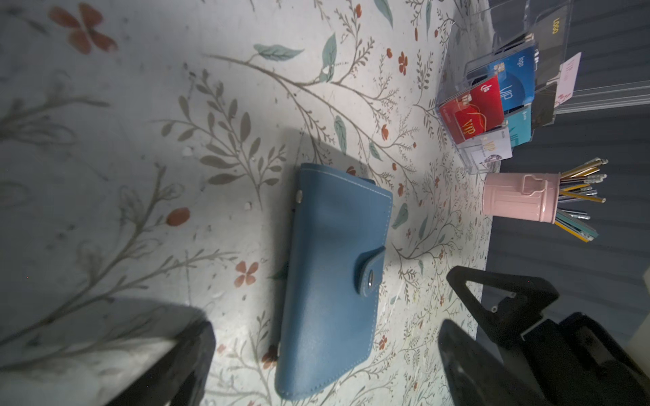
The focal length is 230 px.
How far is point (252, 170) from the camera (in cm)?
10.4
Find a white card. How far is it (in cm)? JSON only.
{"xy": [495, 150], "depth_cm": 33.8}
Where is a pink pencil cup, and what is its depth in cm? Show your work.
Location: (518, 195)
Opposite edges: (518, 218), (523, 173)
Apparent size = √((523 - 518)² + (218 - 173)²) = 45 px
Actual size ≈ 8.6 cm
Distance = focal length × actual size / apparent size = 230 × 8.6 / 45 = 44.0 cm
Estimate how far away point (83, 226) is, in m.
0.067
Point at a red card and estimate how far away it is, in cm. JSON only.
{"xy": [472, 113], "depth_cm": 26.3}
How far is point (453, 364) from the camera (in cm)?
8.3
